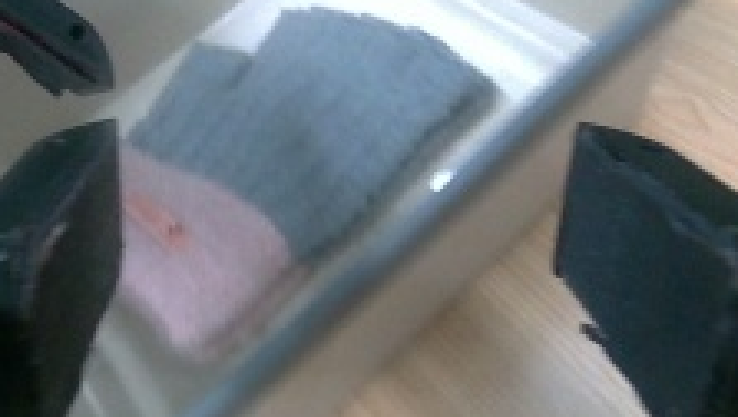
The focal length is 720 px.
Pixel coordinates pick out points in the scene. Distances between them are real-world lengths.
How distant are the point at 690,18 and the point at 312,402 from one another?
0.705ft

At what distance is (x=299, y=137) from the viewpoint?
26.0 cm

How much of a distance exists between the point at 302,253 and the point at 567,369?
3.52 inches

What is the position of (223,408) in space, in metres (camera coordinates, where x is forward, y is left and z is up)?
(0.157, 0.032, -0.043)

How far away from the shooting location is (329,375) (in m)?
0.205

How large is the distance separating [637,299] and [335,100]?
0.628ft

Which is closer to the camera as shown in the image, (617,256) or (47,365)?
(47,365)

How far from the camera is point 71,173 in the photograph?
0.082m

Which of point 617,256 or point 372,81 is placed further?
point 372,81

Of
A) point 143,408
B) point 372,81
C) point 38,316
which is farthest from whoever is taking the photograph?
point 372,81

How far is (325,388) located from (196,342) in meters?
0.040

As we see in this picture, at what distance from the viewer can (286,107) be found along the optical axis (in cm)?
26.9

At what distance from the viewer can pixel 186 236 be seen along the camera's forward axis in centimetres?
22.6

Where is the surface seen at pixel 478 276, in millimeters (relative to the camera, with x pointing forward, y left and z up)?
(256, -36, -22)

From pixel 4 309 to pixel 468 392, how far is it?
19.0 cm

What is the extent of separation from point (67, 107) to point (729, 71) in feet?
0.876

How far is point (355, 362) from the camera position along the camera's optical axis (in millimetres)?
216

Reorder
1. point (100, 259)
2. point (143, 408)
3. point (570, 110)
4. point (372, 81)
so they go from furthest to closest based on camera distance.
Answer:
point (372, 81)
point (143, 408)
point (570, 110)
point (100, 259)

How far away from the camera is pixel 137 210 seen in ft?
0.759

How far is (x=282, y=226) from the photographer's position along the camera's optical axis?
0.236 metres

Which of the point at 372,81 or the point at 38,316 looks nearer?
the point at 38,316

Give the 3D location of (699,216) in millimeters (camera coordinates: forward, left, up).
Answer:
(80, -34, -1)

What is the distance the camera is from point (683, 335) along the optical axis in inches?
3.22
